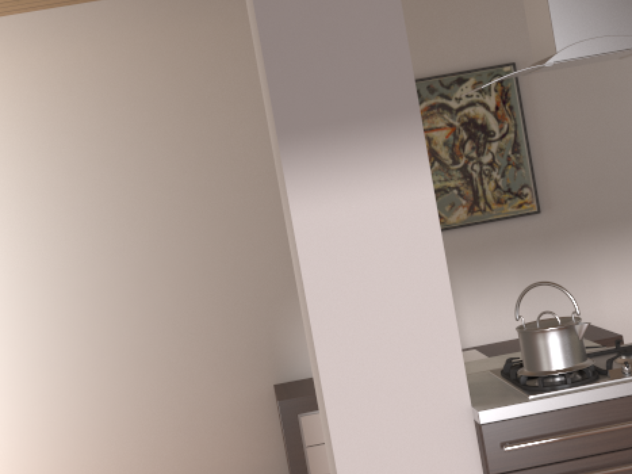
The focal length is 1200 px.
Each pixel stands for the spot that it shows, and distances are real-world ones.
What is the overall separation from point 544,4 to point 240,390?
3.33 meters

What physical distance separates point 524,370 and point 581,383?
18 cm

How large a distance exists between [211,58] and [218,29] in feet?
0.51

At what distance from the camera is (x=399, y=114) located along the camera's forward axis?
10.8 feet

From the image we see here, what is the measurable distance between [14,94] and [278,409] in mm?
2090

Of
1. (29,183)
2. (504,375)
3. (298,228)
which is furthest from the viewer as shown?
(29,183)

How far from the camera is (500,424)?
326 centimetres

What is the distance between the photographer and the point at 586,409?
3.28m

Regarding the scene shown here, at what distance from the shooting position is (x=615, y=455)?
10.8 feet

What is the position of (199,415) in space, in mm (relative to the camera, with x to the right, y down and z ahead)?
(-602, 920, 6216)

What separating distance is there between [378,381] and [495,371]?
0.59 meters

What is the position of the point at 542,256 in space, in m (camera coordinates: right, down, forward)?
(1.19, 0.10, 6.33)

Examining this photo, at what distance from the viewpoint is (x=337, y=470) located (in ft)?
10.8

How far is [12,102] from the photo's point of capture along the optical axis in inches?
240

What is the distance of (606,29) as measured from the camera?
3.40 m

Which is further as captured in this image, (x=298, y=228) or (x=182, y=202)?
(x=182, y=202)

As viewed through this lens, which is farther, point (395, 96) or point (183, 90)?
point (183, 90)

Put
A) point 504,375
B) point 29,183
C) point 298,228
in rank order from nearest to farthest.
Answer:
point 298,228 → point 504,375 → point 29,183

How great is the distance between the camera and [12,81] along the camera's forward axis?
20.0 feet

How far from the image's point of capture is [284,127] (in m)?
3.27

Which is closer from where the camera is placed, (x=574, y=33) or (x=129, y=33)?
(x=574, y=33)

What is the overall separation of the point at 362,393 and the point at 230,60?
10.5 feet

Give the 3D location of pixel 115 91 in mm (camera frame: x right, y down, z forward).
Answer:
(-1024, -744, 6133)
